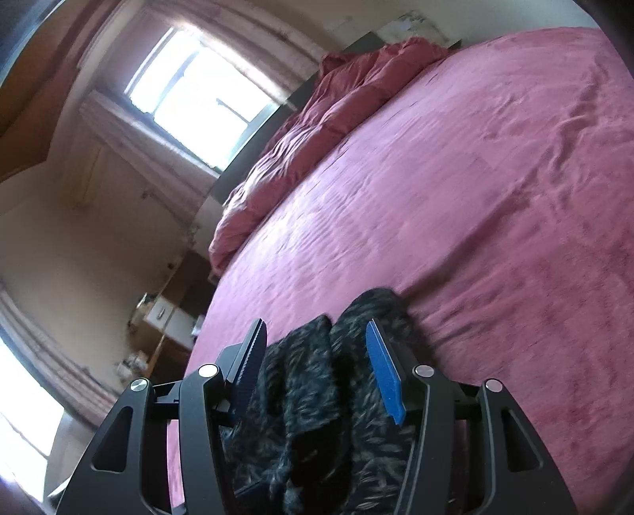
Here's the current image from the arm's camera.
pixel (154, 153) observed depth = 5.8ft
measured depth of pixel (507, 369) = 0.3ft
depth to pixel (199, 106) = 5.8ft
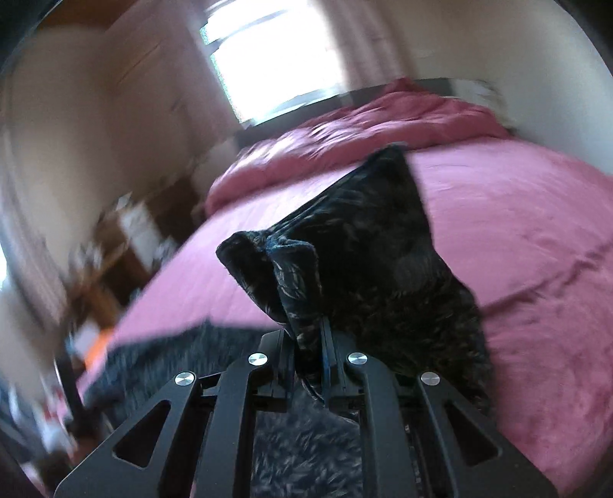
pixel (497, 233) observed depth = 1.0ft
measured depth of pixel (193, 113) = 5.9ft
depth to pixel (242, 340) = 1.0ft
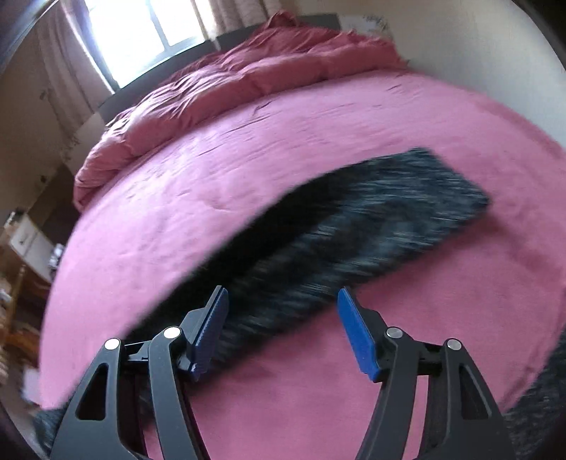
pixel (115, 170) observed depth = 2.4ft
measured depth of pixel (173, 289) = 0.7ft
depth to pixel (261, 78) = 2.3ft
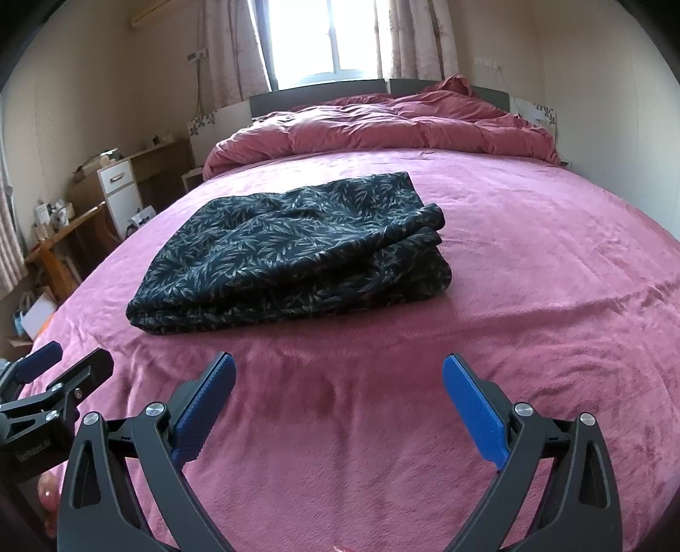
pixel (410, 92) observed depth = 4.8ft
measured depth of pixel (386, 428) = 0.4ft
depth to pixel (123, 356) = 0.6ft
